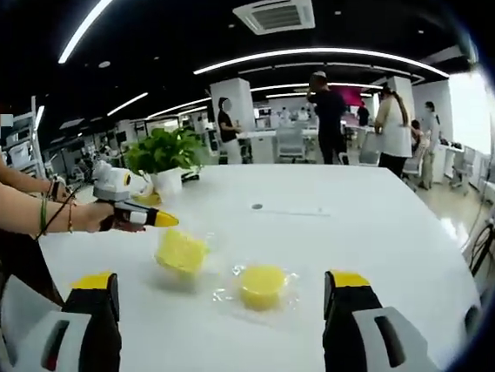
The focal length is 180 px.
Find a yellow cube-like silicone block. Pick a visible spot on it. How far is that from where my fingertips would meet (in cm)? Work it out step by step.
Where the fingertips would meet: at (236, 269), depth ~ 12.8 cm
Yellow cube-like silicone block: at (181, 251), depth ~ 34.3 cm
Forward = object depth - fingertip depth = 34.3 - 12.8 = 21.5 cm
Right of the fingertips ~ -9.0 cm
Down from the fingertips ~ 5.6 cm
Straight-line distance = sqrt(forward**2 + right**2 + down**2) = sqrt(21.5**2 + (-9.0)**2 + 5.6**2) = 24.0 cm
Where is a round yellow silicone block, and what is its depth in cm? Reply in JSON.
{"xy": [262, 285], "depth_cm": 26.8}
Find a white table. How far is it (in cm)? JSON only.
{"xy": [377, 233], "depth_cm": 34.5}
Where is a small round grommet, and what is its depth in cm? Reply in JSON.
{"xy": [257, 206], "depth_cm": 61.7}
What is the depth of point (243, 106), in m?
4.98
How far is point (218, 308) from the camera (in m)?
0.28
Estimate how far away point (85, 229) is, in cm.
30.0
